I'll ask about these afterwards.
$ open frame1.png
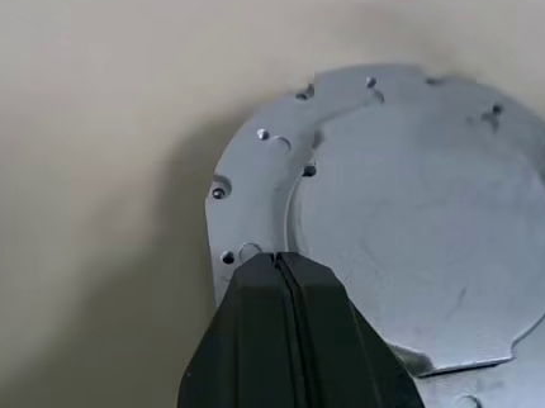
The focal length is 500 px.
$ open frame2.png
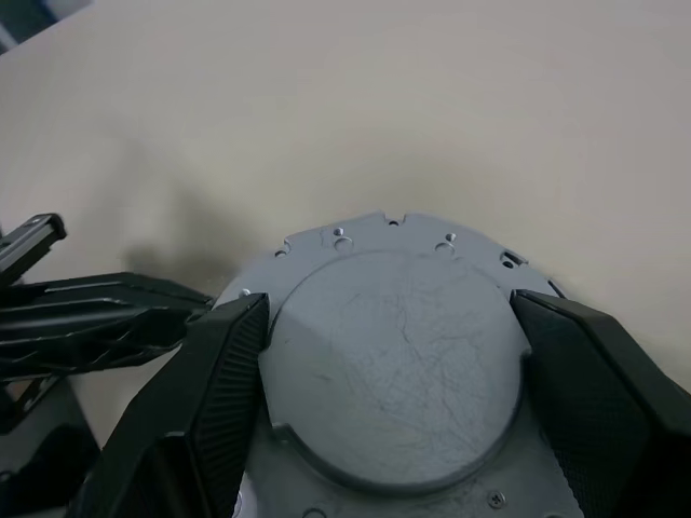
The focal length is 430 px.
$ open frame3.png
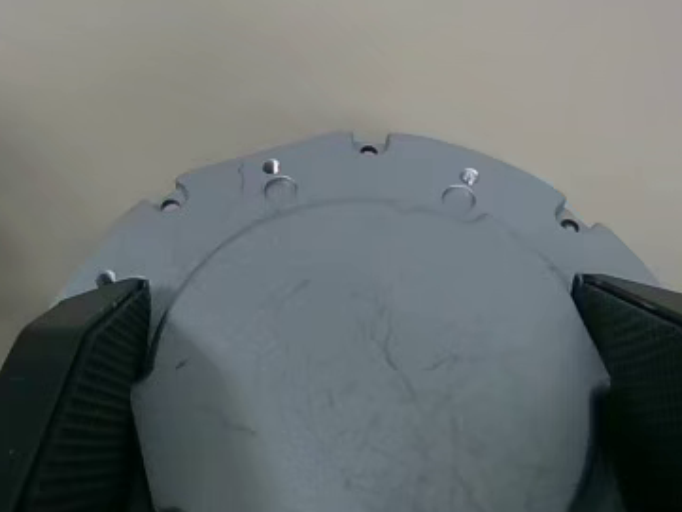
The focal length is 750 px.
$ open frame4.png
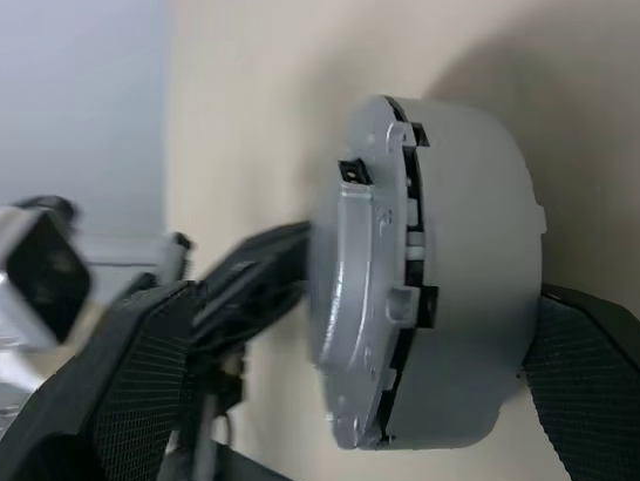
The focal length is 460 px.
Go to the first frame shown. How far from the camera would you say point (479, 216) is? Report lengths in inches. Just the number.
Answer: 4.7
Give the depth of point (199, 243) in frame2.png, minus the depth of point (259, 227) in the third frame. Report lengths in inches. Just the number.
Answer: 3.4
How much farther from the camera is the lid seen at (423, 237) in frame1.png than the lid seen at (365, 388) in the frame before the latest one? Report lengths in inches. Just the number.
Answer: 1.0
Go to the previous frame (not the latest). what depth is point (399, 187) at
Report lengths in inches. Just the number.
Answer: 4.1
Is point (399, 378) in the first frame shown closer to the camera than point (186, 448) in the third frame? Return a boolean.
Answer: True
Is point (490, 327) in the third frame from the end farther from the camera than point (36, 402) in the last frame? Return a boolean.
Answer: True
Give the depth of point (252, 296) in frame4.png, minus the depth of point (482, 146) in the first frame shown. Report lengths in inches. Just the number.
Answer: 0.9
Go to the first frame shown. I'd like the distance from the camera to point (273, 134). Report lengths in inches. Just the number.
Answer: 4.9
